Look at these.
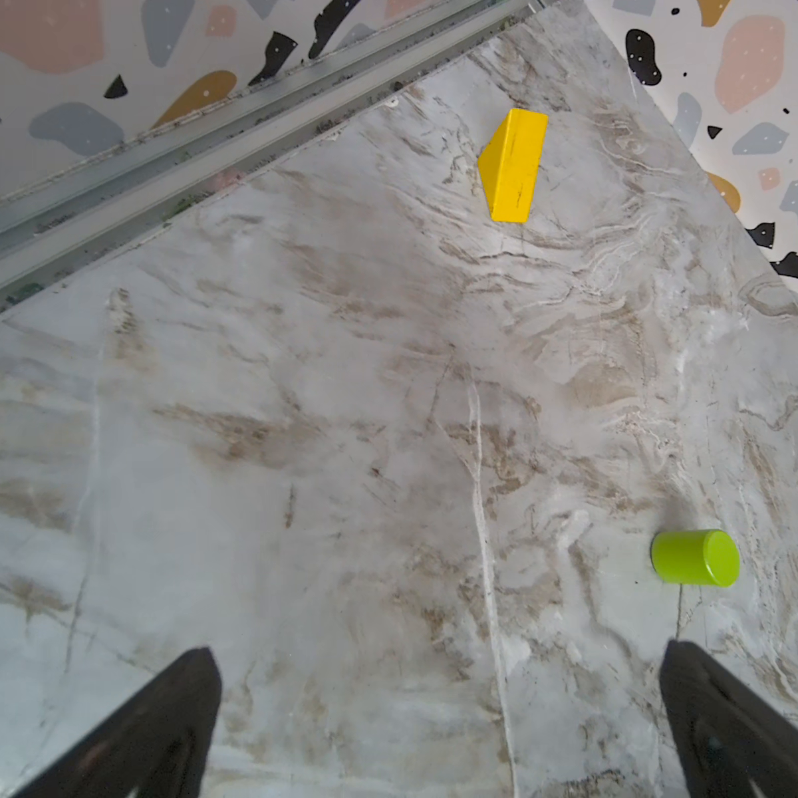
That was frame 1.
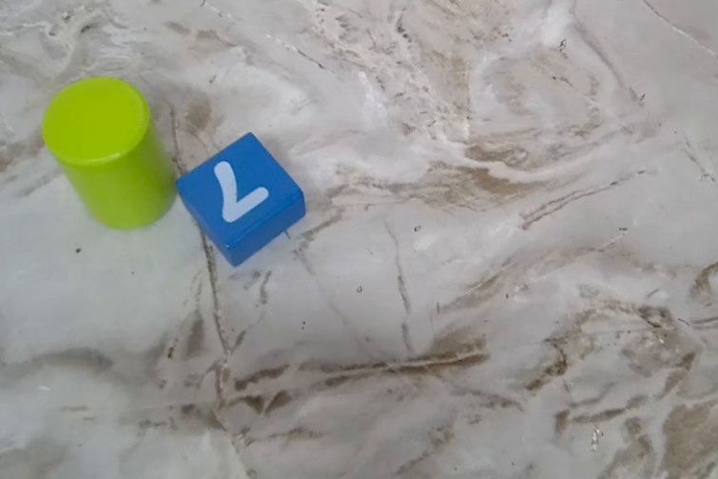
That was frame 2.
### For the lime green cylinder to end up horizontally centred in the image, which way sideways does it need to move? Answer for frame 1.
Left.

